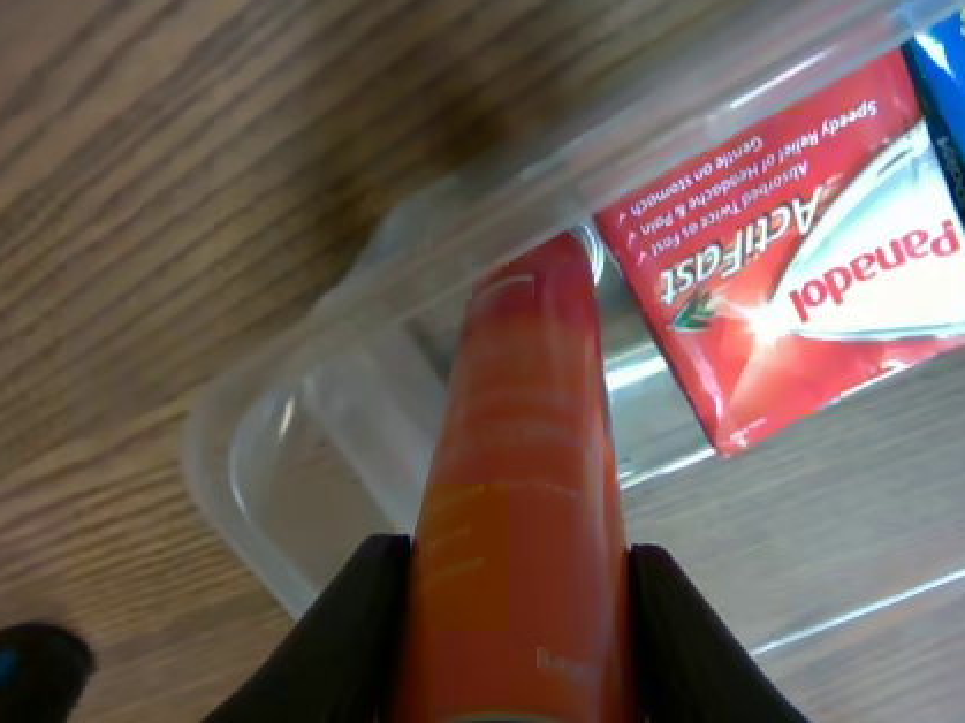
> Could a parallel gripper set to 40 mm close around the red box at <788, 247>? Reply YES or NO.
NO
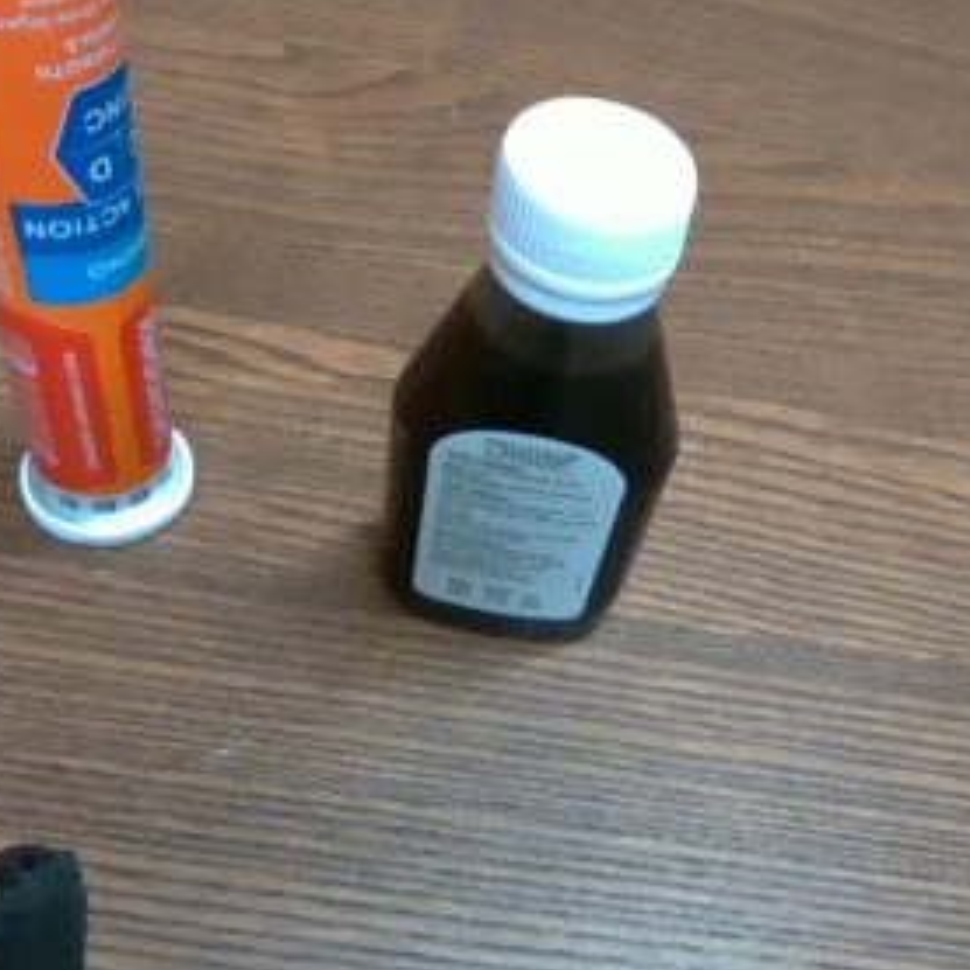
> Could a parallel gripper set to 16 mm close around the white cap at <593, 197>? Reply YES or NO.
NO
